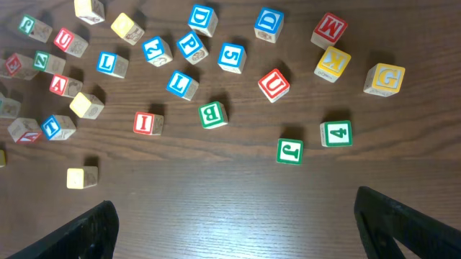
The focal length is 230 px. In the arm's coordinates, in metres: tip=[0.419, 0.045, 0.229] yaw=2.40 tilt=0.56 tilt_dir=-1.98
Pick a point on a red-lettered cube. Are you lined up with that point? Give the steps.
Red-lettered cube: pixel (274, 85)
Going straight down, the gripper lands at: (263, 169)
Offset right in the picture ≈ 0.018 m
Offset up in the picture ≈ 0.109 m
Picture right, in the arm's axes = (cos(yaw), sin(yaw)) = (cos(2.40), sin(2.40)) = (-0.737, 0.675)
Picture up, in the arm's axes = (-sin(yaw), cos(yaw)) = (-0.675, -0.737)
Move = offset right · picture right + offset up · picture up = 0.018 · (-0.737, 0.675) + 0.109 · (-0.675, -0.737) = (-0.087, -0.068) m
Target = tip + move = (0.419, 0.045) + (-0.087, -0.068) = (0.332, -0.023) m
Distance to move = √((-0.087)² + (-0.068)²) = 0.110 m
Lined up (within 0.02 m)? 0.110 ≥ 0.02, so no
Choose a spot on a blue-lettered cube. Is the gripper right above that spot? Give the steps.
Blue-lettered cube: pixel (269, 21)
Going straight down, the gripper lands at: (263, 169)
Offset right in the picture ≈ 0.013 m
Offset up in the picture ≈ 0.193 m
Picture right, in the arm's axes = (cos(yaw), sin(yaw)) = (cos(2.40), sin(2.40)) = (-0.737, 0.675)
Picture up, in the arm's axes = (-sin(yaw), cos(yaw)) = (-0.675, -0.737)
Move = offset right · picture right + offset up · picture up = 0.013 · (-0.737, 0.675) + 0.193 · (-0.675, -0.737) = (-0.140, -0.133) m
Target = tip + move = (0.419, 0.045) + (-0.140, -0.133) = (0.279, -0.088) m
Distance to move = √((-0.140)² + (-0.133)²) = 0.193 m
Lined up (within 0.02 m)? 0.193 ≥ 0.02, so no
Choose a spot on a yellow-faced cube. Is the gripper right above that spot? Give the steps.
Yellow-faced cube: pixel (335, 60)
Going straight down, the gripper lands at: (263, 169)
Offset right in the picture ≈ 0.092 m
Offset up in the picture ≈ 0.137 m
Picture right, in the arm's axes = (cos(yaw), sin(yaw)) = (cos(2.40), sin(2.40)) = (-0.737, 0.675)
Picture up, in the arm's axes = (-sin(yaw), cos(yaw)) = (-0.675, -0.737)
Move = offset right · picture right + offset up · picture up = 0.092 · (-0.737, 0.675) + 0.137 · (-0.675, -0.737) = (-0.160, -0.039) m
Target = tip + move = (0.419, 0.045) + (-0.160, -0.039) = (0.259, 0.006) m
Distance to move = √((-0.160)² + (-0.039)²) = 0.165 m
Lined up (within 0.02 m)? 0.165 ≥ 0.02, so no
